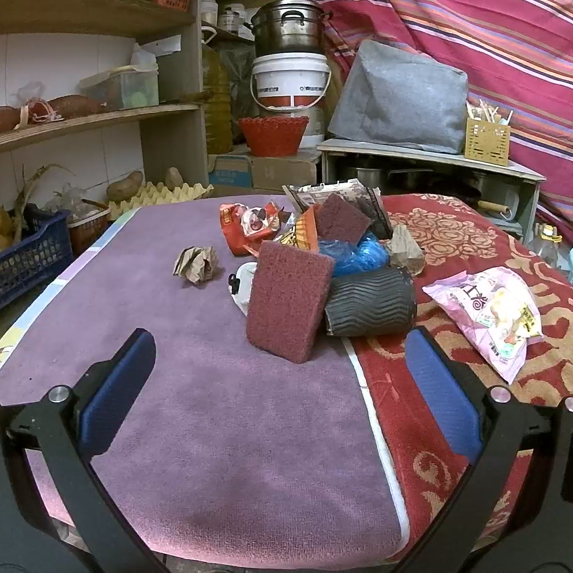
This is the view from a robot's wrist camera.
Based on the image, is the crumpled paper ball more than 8 centimeters across? Yes or no? Answer: No
Which horizontal direction in the frame leads the crumpled paper ball to the blue plastic bag at (355, 253)? Answer: right
The black ribbed cup is fixed in place. Closer to the camera or farther from it: which way does the crumpled paper ball have to go to reach it? Answer: closer
Relative to the blue plastic bag at (355, 253), is the purple cloth at (180, 376) on the left or the right in the image? Answer: left
